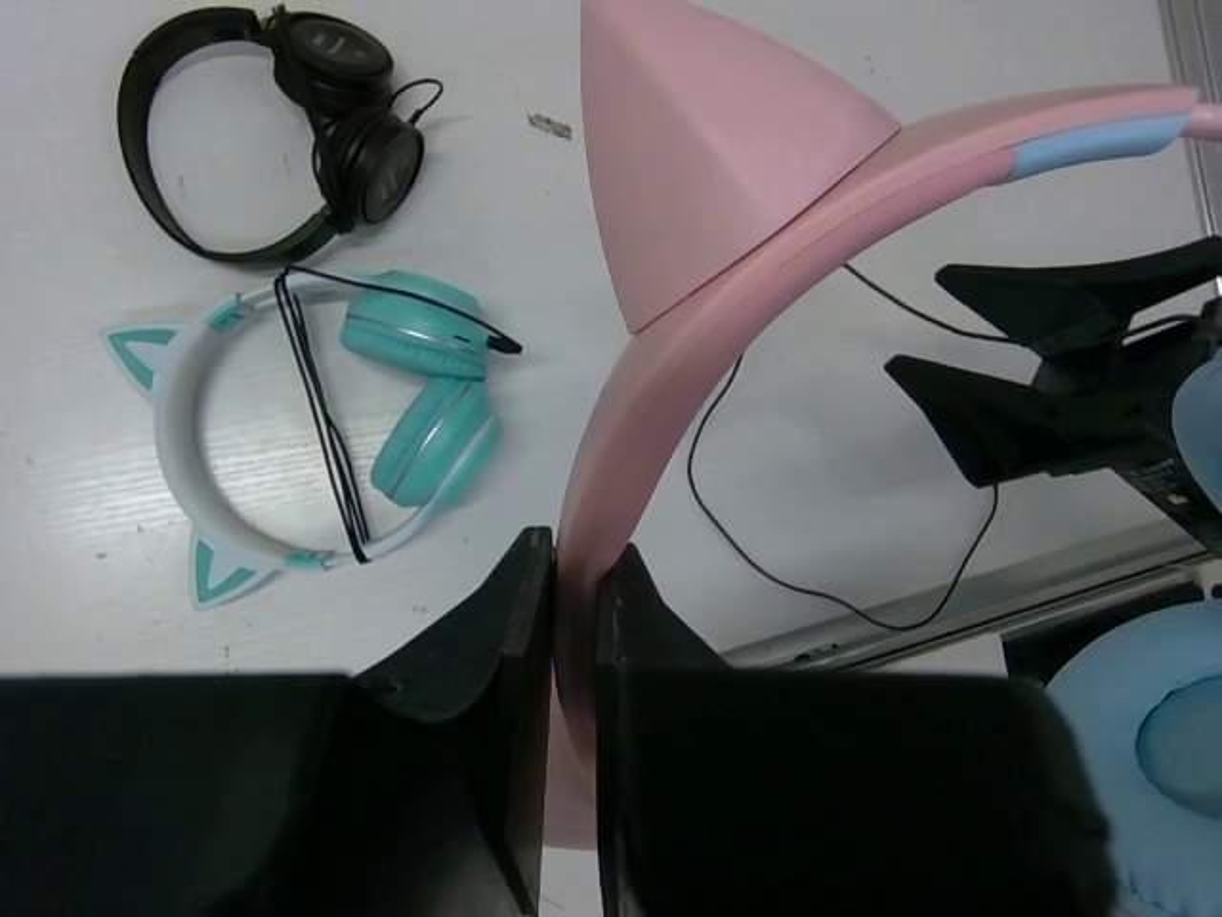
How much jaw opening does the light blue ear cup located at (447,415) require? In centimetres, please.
Around 5cm across.
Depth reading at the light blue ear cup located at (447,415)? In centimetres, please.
The camera is 42cm from the light blue ear cup located at (447,415).
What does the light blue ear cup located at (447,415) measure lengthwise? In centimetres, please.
Estimated 8cm.
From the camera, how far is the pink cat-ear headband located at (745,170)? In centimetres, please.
Roughly 10cm from the viewpoint.
